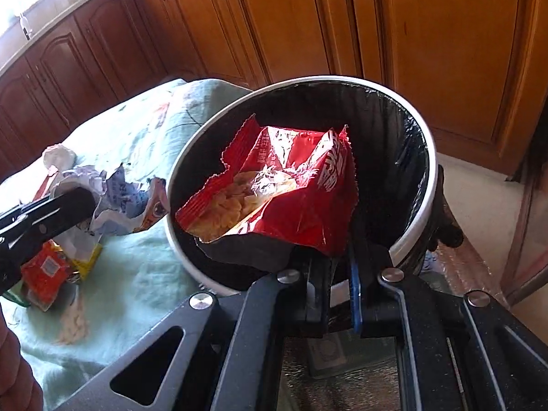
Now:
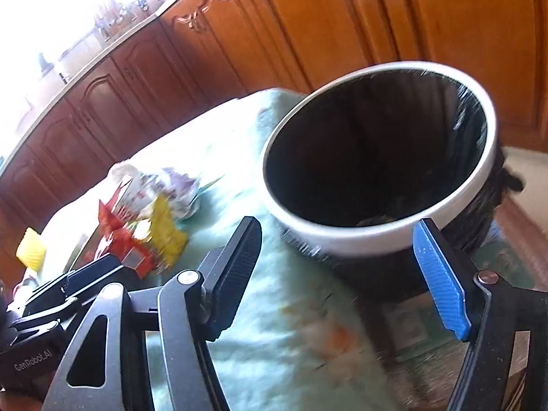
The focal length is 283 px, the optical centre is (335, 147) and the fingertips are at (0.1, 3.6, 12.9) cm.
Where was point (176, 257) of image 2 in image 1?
[88, 269]
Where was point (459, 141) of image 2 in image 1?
[399, 177]
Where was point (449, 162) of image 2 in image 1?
[385, 195]
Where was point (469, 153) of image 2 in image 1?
[408, 193]
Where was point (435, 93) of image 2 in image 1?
[378, 116]
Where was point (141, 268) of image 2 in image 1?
[57, 278]
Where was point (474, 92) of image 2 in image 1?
[421, 129]
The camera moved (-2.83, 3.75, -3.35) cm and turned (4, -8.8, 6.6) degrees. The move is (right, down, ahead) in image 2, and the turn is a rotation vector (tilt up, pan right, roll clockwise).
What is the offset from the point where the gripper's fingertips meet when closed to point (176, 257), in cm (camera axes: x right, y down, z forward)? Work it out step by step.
Same point in image 1: (88, 269)
Lens distortion: too large to triangulate
Depth by eye ≈ 21.3 cm
Right of the camera ≈ -14.4 cm
Down from the camera ≈ 10.0 cm
Offset = (right, down, depth) − fingertips = (-14.4, 10.0, 21.3) − (0.1, 3.6, 12.9) = (-14.5, 6.4, 8.4) cm
Between the fingers? no
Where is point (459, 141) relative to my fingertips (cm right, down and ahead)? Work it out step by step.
Same point in image 1: (399, 177)
Lens distortion: small
Without the rotation = (399, 177) rotated by (-4, 8.8, -6.6) degrees = (452, 189)
Disparity in y = 189 − 141 = 48 px
Pixels from centre = 189 − 147 = 42 px
Depth = (focal length × move down − pixels from centre × move ahead) / disparity = (283 × 3.75 − 42 × (-3.35)) / 48 = (1061.25 − (-140.7)) / 48 = 1201.95 / 48 = 25.0 cm
Right of the camera ≈ 11.8 cm
Down from the camera ≈ -0.6 cm
Offset = (right, down, depth) − fingertips = (11.8, -0.6, 25.0) − (0.1, 3.6, 12.9) = (11.7, -4.2, 12.1) cm
Between the fingers? no
